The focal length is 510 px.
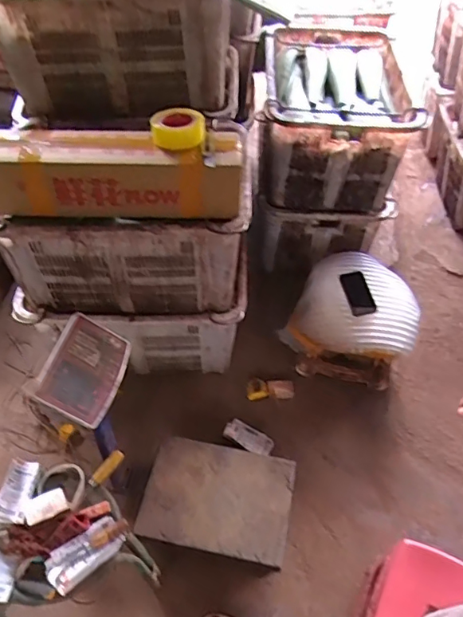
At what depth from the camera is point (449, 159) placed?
2.63 m

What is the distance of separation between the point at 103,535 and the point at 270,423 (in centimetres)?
75.5

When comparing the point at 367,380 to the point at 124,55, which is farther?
the point at 367,380

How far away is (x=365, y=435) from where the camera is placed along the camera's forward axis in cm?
171.8

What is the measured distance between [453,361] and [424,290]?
406 millimetres

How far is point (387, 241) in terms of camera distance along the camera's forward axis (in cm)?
253.0

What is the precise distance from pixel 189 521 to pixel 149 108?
122.8cm

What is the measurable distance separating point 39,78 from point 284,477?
1366 millimetres

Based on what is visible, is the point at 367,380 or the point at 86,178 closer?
the point at 86,178

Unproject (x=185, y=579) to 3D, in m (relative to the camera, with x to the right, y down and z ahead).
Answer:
(-0.127, 0.740, 1.370)

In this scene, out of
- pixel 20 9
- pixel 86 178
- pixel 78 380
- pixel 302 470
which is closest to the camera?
pixel 78 380

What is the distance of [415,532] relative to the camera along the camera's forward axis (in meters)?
1.55

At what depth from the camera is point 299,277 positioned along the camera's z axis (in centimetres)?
219.5

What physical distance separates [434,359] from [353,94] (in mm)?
1070

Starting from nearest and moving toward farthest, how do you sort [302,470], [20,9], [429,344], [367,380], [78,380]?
[78,380], [20,9], [302,470], [367,380], [429,344]

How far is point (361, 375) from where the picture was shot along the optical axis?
71.69 inches

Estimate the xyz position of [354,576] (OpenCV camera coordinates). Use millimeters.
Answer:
(354, 774, 1448)

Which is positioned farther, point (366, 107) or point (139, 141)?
point (366, 107)

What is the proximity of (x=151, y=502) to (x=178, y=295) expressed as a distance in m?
0.59

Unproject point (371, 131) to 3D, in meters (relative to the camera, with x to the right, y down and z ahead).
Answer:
(0.453, -0.569, 1.680)

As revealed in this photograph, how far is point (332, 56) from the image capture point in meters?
2.07

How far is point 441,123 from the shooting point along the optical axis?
8.180 feet

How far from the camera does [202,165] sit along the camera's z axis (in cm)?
118.0
